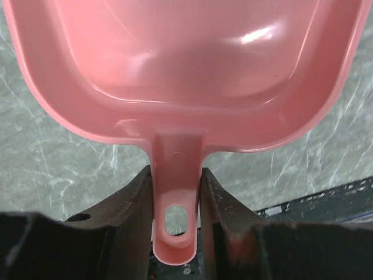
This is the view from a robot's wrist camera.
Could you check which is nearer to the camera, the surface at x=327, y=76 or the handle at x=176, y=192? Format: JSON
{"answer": "surface at x=327, y=76"}
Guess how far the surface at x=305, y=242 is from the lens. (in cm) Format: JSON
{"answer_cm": 3.2}
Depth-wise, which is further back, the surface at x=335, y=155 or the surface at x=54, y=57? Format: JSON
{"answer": "surface at x=335, y=155"}
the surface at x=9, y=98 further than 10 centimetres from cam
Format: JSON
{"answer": true}
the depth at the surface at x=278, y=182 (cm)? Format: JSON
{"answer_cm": 28.9}
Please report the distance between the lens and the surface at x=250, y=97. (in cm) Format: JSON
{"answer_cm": 13.2}
